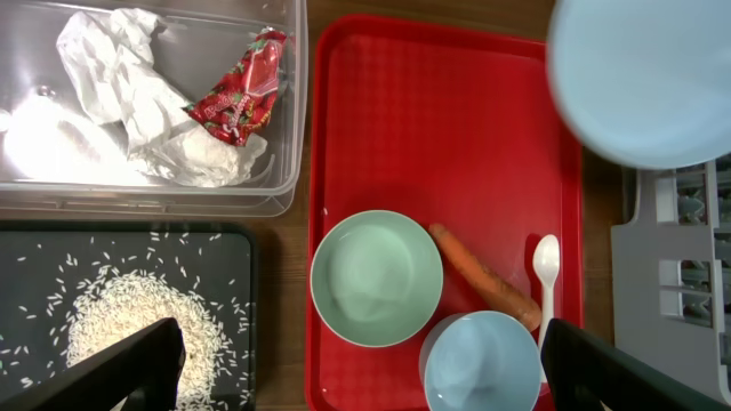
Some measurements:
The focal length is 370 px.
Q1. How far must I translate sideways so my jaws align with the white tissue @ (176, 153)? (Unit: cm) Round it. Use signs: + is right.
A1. -15

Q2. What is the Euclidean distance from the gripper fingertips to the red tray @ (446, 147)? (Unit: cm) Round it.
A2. 33

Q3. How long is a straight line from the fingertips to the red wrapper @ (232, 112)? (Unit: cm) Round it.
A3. 28

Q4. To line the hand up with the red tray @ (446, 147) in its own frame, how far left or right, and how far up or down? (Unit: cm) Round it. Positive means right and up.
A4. (9, -5)

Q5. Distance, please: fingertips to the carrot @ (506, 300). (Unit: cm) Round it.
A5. 31

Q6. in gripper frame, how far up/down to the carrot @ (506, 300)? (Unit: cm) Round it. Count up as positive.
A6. -17

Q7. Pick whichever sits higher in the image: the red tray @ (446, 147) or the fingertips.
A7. the red tray @ (446, 147)

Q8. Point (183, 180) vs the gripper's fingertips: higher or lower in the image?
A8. higher

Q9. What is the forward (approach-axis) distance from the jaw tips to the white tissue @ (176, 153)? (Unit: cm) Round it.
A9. 21

